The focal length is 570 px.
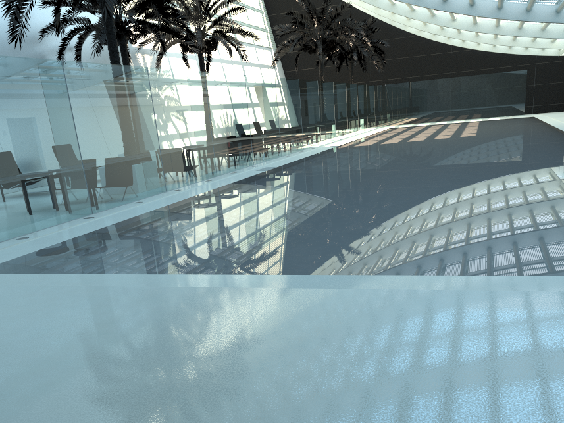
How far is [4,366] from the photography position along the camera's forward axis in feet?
12.6

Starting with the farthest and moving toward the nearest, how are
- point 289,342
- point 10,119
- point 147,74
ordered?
point 147,74 > point 10,119 > point 289,342

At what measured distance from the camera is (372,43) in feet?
128

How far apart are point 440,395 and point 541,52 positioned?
39.9 m

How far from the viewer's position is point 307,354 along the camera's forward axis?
11.8ft

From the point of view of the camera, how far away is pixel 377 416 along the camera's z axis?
2.74 metres

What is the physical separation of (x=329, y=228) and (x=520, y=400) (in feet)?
17.1

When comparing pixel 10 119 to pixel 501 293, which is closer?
pixel 501 293

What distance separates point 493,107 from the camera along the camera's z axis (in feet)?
127

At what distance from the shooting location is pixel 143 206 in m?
11.7

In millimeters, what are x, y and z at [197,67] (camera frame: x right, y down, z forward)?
(-4234, -7042, 30959)

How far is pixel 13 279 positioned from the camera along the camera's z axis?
6526mm

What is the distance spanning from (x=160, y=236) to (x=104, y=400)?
5357 mm

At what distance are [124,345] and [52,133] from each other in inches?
280

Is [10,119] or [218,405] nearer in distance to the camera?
[218,405]

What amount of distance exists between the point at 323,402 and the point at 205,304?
83.6 inches

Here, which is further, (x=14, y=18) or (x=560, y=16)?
(x=560, y=16)

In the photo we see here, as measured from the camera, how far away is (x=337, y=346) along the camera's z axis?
3694 millimetres

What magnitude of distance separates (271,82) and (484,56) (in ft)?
78.2

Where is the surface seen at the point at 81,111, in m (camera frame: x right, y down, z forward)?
(-3.64, -1.76, 11.01)

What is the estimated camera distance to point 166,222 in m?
9.61

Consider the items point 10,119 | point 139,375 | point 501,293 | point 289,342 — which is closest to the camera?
point 139,375

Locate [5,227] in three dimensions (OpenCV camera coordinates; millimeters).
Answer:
(-4263, 259, 8981)
